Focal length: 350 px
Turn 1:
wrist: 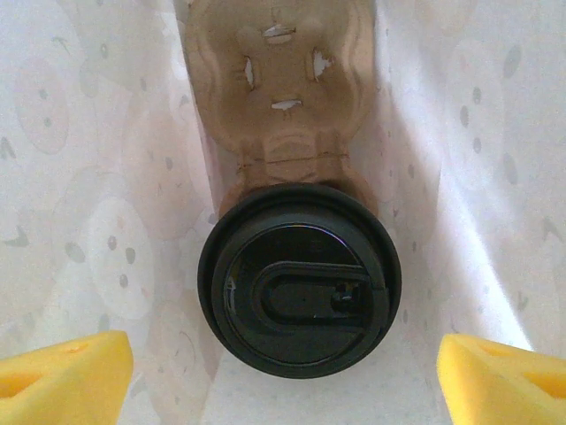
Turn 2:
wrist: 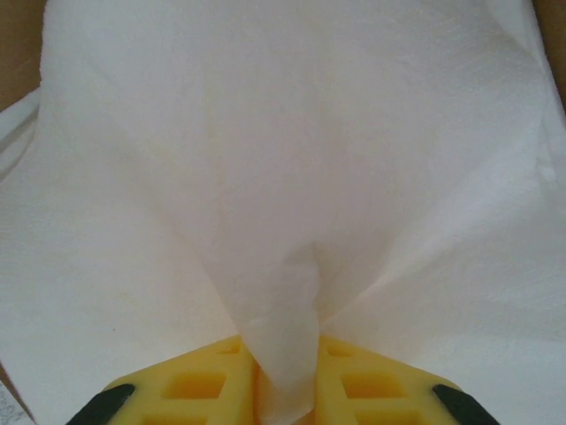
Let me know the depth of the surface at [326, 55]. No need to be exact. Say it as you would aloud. four inches
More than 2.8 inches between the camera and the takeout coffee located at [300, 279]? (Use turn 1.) yes
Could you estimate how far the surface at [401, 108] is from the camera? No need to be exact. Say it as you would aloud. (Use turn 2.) four inches
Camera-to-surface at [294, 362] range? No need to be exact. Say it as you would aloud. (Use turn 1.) six inches
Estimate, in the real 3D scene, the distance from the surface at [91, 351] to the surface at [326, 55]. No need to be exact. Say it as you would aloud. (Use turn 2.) five inches
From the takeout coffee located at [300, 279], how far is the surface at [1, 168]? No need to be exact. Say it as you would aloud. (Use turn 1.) four inches
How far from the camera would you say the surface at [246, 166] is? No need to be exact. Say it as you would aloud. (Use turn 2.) four inches
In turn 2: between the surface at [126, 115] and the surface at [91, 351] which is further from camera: the surface at [91, 351]
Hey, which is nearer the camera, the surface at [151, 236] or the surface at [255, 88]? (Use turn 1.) the surface at [151, 236]
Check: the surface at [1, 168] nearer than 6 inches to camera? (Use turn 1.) yes
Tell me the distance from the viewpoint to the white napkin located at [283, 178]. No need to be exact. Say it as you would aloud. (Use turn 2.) four inches
